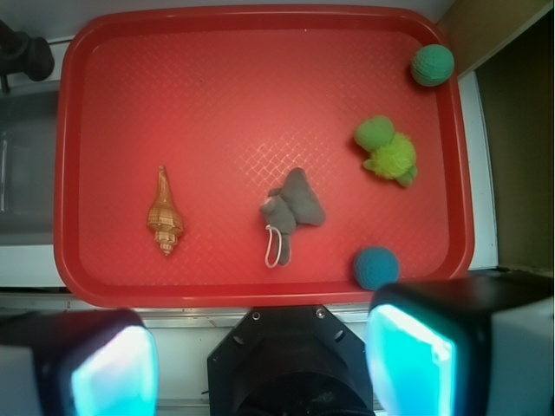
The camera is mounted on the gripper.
Checking: how far is the red tray at (260,51) from the spot at (43,151) (centimeters)? Reply in plain English.
The distance is about 25.7 centimetres.
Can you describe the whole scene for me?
A red tray seen from above holds a golden-brown spiral shell, a grey plush toy with a white string loop, a green plush toy and two balls. Dark gripper parts with bright bluish glowing areas are visible along the bottom edge. Part of a sink basin appears to be on the left.
Calculate the distance from the green plush at (387,151) to the spot at (299,286). In centimeters, please. Reply in plain English.
My estimate is 15.5 centimetres.
Depth of the shell at (164,213) from the viewer (centimeters)? Reply in plain English.
Around 26.9 centimetres.
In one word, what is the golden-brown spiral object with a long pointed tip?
Shell
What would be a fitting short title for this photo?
Small objects on a tray
